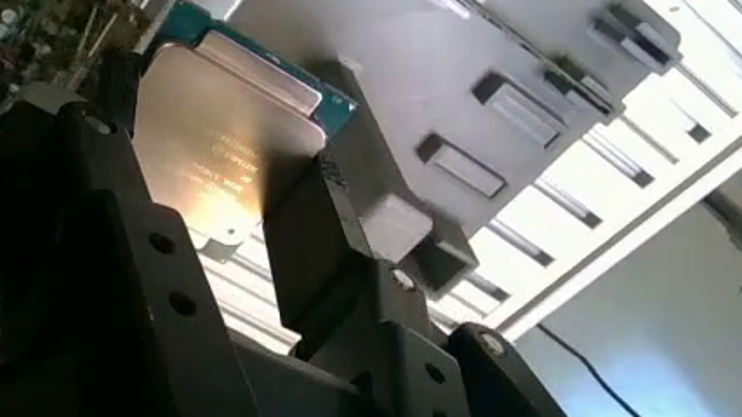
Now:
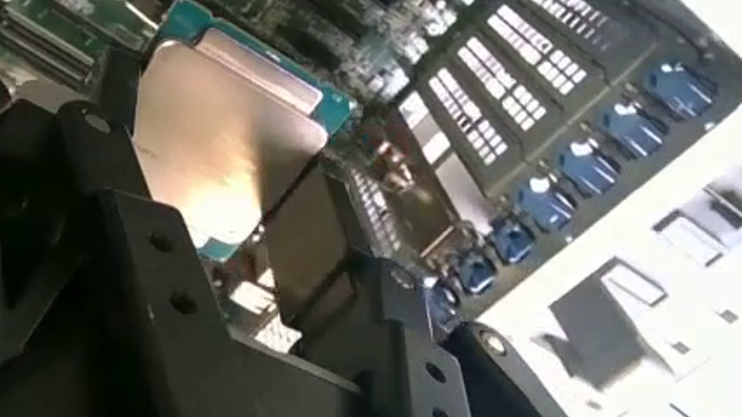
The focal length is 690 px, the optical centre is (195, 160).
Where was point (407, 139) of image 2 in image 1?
out of view
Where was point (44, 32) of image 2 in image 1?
out of view
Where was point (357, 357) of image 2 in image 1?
on the gripper
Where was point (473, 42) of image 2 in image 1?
out of view
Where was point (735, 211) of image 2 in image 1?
[569, 76]
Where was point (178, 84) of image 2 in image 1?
moved
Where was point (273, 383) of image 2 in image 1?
on the gripper
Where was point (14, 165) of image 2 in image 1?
on the gripper
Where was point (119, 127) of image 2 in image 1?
on the gripper
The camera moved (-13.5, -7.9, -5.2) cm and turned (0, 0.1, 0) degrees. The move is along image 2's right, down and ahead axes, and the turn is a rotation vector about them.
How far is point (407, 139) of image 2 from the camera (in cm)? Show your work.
In image 1: out of view, so can't triangulate
Depth ≈ 35.1 cm
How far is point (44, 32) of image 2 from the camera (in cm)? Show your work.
In image 1: out of view, so can't triangulate
Depth ≈ 35.2 cm
